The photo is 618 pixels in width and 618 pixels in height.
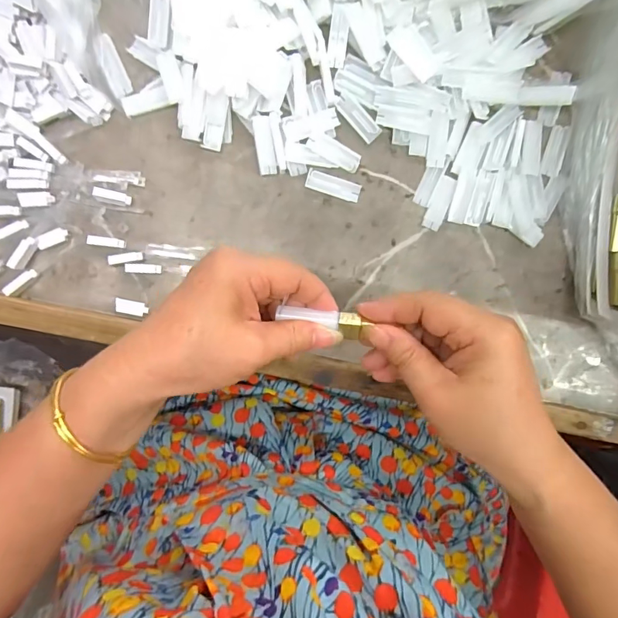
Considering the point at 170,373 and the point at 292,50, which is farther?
the point at 292,50

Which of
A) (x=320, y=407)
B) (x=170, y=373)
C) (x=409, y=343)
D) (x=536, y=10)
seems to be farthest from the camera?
(x=320, y=407)

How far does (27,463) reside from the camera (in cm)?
22.8

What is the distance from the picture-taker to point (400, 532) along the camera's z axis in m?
0.298

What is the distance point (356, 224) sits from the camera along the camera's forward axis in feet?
1.125

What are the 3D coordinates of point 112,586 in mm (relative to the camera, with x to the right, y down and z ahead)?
(-96, 135, 216)

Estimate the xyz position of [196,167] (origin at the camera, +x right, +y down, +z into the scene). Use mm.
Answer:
(-85, -108, 337)

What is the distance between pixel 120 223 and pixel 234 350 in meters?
0.174

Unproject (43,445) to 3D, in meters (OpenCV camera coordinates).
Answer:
(-0.138, 0.070, 0.229)

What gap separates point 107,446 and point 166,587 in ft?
0.258

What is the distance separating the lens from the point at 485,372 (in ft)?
0.725

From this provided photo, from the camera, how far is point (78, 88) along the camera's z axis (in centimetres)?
31.7

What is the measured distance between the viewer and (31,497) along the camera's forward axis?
22.6cm

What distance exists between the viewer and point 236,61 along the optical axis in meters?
0.309

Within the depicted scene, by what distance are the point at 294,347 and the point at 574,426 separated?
0.230 metres

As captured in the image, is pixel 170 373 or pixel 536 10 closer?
pixel 170 373

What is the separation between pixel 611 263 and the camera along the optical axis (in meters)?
0.317

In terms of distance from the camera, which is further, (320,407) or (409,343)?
(320,407)

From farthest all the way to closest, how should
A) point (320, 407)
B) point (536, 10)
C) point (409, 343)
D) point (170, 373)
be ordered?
1. point (320, 407)
2. point (536, 10)
3. point (409, 343)
4. point (170, 373)

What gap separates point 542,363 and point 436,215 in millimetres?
144

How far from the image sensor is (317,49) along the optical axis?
321 mm

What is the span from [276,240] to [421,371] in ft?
0.521

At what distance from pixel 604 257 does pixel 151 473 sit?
392 millimetres
